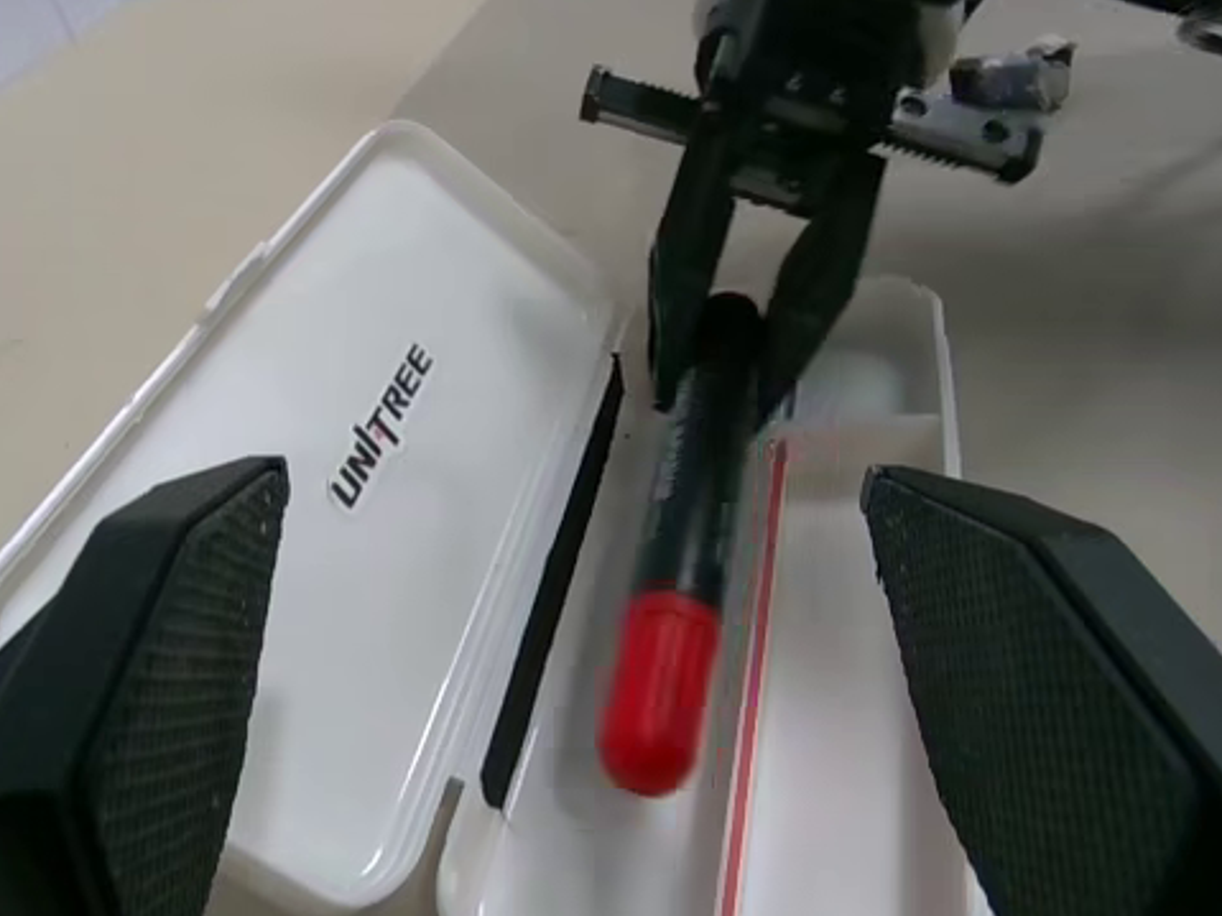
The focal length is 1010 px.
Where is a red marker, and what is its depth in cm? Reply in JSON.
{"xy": [651, 728], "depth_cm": 17.6}
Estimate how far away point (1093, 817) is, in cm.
6.5
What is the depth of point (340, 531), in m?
0.20
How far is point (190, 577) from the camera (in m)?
0.07
